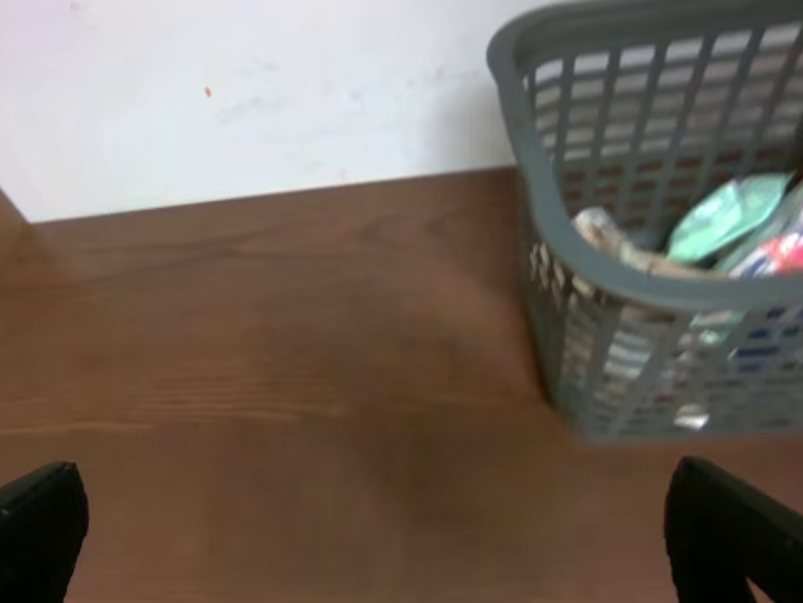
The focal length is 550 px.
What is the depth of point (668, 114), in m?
0.477
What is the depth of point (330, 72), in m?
0.627
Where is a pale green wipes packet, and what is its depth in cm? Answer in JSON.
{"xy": [741, 203], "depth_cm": 48.6}
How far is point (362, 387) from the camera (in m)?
0.564
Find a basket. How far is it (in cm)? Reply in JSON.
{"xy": [663, 94], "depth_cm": 46.2}
